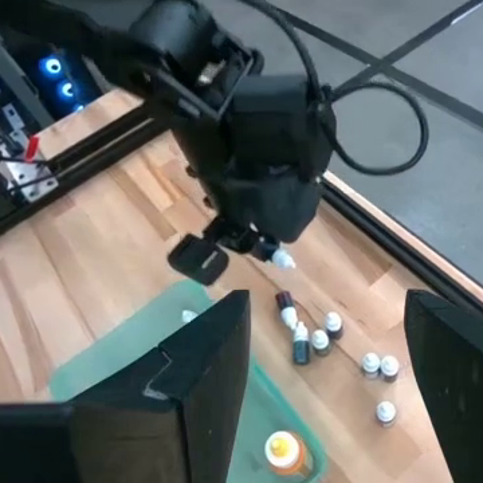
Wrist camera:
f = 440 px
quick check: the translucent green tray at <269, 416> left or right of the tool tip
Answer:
left
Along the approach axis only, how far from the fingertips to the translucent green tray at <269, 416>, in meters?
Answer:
approximately 0.275 m
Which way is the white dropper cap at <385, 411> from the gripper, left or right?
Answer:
right
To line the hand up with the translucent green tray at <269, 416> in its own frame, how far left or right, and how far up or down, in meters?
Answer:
0.039 m left and 0.288 m down
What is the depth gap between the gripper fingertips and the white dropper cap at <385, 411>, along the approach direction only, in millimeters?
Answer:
approximately 253 mm
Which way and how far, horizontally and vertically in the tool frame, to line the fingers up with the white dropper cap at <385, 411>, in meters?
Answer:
0.080 m right and 0.261 m down
